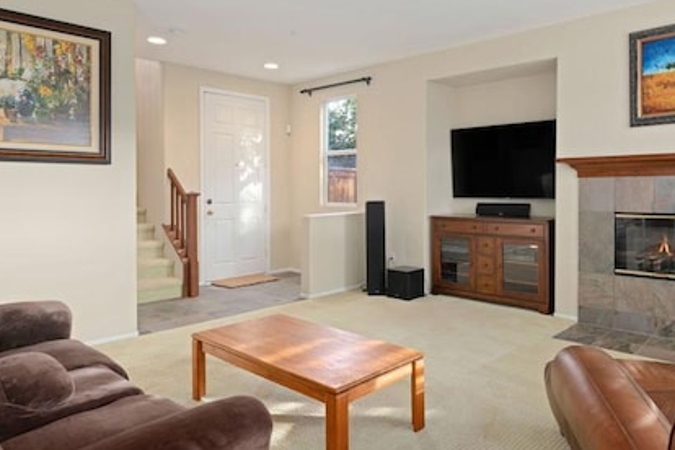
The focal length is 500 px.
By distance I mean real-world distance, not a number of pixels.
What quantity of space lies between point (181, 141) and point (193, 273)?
1731 mm

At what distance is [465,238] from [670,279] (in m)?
2.03

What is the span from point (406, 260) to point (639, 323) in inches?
102

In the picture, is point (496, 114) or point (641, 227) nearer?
point (641, 227)

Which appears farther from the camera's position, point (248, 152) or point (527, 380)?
point (248, 152)

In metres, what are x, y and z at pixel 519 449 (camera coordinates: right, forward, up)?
(0.85, 2.37, -1.03)

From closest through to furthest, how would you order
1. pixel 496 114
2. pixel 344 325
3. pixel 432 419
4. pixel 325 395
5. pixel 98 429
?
pixel 98 429 < pixel 325 395 < pixel 432 419 < pixel 344 325 < pixel 496 114

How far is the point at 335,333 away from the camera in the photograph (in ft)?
9.70

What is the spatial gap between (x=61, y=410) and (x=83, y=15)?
3216 mm

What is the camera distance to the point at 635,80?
12.8ft

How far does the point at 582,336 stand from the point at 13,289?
4.28 meters

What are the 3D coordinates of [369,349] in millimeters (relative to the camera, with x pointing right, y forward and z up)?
(175, 2670, -640)

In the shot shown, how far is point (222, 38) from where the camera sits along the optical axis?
16.8ft

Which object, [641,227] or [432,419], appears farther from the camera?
[641,227]

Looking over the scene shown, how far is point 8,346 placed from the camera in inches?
94.9

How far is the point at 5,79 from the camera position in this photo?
363 cm

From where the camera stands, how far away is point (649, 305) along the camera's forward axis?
158 inches

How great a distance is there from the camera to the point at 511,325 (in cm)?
439

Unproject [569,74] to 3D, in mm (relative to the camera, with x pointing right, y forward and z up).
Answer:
(2131, 4330, 1379)

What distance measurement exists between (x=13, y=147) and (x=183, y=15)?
1746mm

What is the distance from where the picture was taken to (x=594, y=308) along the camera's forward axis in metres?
4.32

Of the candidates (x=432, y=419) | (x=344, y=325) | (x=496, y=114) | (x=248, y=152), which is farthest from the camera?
(x=248, y=152)

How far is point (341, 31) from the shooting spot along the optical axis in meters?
4.78
